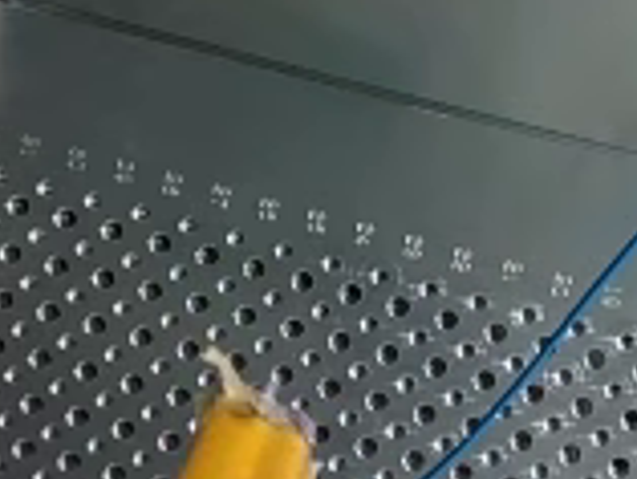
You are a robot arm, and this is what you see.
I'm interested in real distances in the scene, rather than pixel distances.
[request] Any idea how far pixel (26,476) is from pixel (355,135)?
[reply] About 20.3 cm
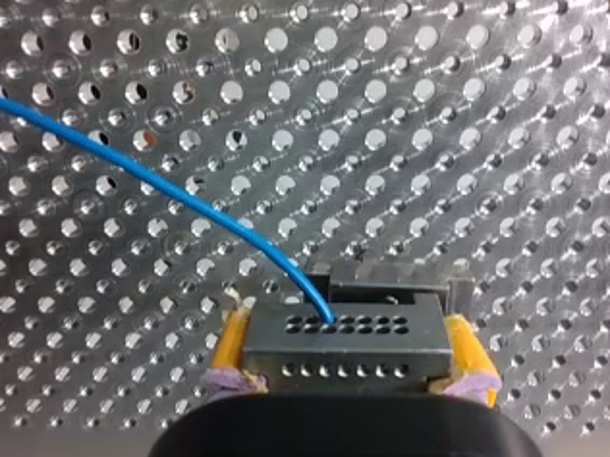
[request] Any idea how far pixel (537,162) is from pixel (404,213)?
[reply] About 6.1 cm
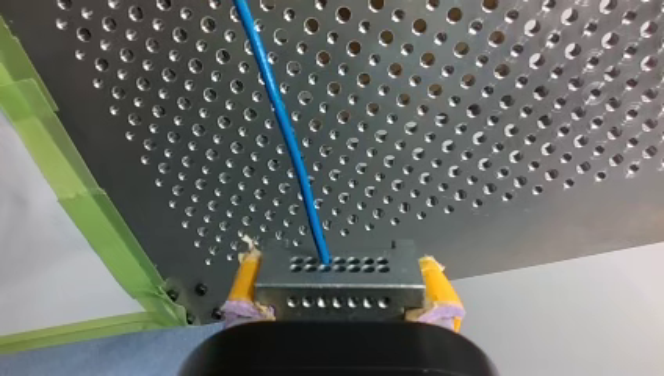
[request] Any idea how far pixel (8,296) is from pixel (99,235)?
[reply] About 14.8 cm
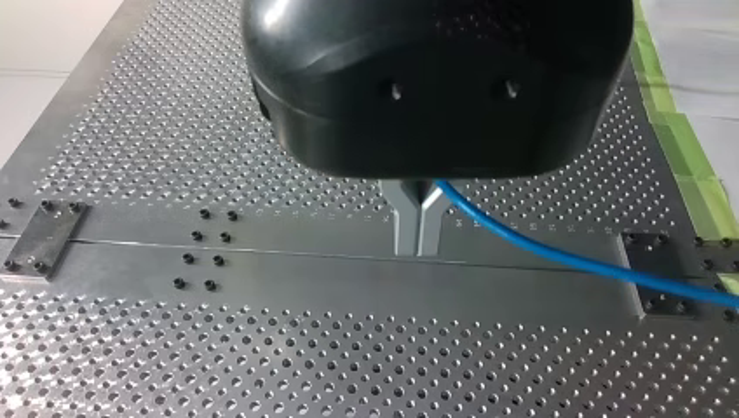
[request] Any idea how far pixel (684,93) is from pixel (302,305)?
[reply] About 60.1 cm
